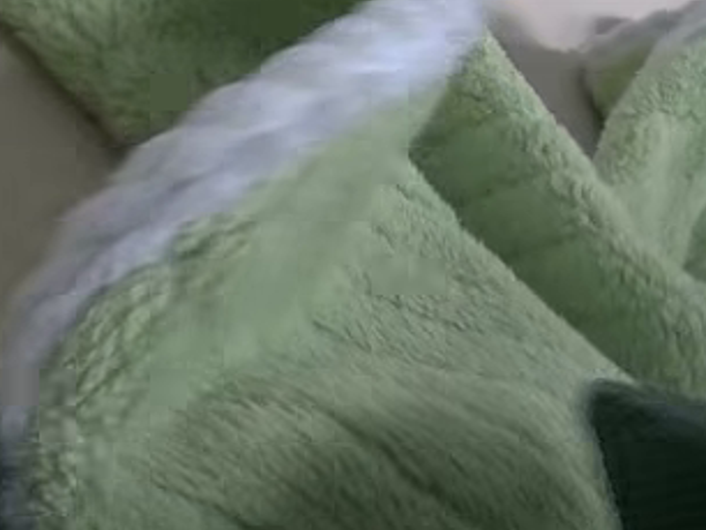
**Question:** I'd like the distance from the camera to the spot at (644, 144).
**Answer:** 7.8 inches

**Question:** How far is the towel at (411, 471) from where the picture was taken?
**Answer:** 4.2 inches

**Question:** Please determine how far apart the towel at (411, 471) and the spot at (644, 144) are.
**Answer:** 4.6 inches

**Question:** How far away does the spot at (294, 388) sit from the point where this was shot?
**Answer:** 4.3 inches

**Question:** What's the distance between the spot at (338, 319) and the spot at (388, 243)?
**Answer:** 0.5 inches

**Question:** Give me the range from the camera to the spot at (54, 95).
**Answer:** 4.5 inches

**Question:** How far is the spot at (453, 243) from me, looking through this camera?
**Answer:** 5.3 inches

